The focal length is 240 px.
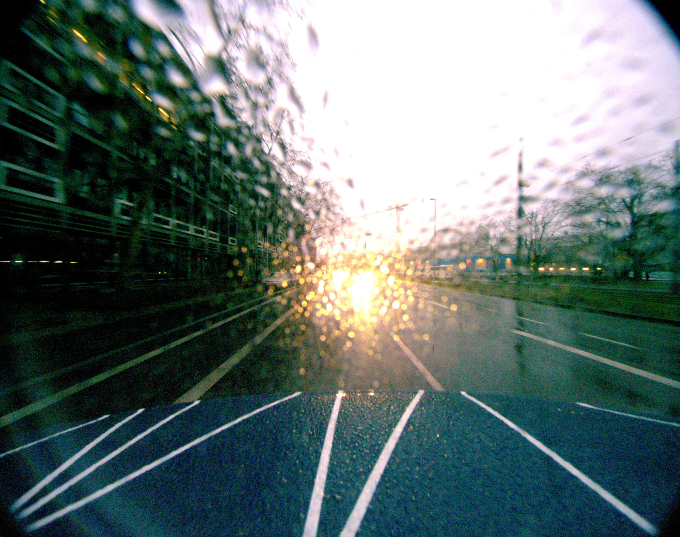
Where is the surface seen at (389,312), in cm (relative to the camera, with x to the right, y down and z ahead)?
(199, 169, 981)

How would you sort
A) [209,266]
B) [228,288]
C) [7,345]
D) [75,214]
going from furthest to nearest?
[209,266]
[228,288]
[75,214]
[7,345]

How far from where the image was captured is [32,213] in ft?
36.1

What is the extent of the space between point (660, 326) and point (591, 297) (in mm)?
10419

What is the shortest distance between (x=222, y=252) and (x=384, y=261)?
3131cm

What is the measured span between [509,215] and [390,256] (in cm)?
2664

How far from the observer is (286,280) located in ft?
68.3

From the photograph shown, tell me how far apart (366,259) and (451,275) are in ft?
75.3

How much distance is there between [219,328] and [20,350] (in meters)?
3.71

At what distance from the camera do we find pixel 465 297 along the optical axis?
19.9m

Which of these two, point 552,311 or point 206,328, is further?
point 552,311

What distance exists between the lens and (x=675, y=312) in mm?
9321

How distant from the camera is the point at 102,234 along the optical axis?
13258mm

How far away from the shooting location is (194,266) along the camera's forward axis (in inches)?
944

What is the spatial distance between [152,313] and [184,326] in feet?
7.57

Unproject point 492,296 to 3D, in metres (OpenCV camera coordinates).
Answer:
(8.86, 1.47, 14.01)

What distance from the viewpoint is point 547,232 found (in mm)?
44942

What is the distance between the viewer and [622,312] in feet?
29.8

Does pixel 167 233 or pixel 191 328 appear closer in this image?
pixel 191 328

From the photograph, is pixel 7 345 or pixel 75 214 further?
pixel 75 214

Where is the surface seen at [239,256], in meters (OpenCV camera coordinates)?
(-13.33, -1.99, 31.19)

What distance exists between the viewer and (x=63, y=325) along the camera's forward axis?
6636mm

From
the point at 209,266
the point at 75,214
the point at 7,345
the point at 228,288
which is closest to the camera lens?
the point at 7,345
